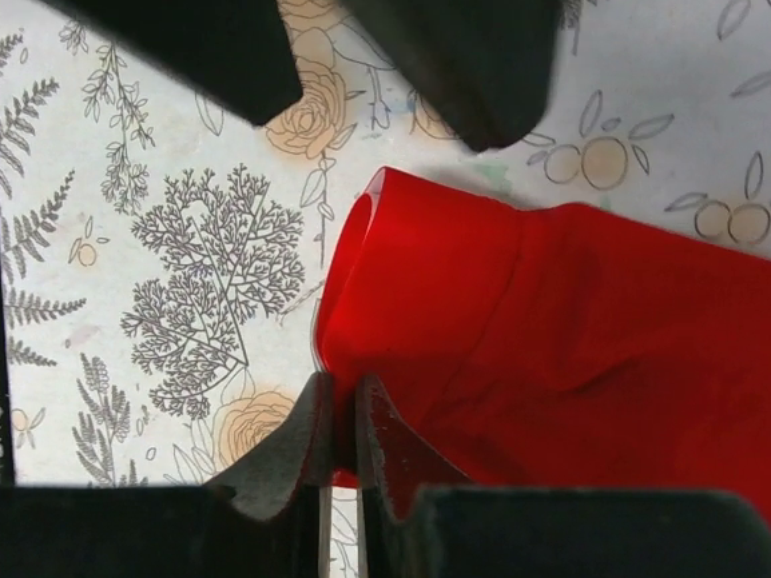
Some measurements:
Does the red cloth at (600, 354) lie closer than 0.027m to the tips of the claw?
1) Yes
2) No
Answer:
2)
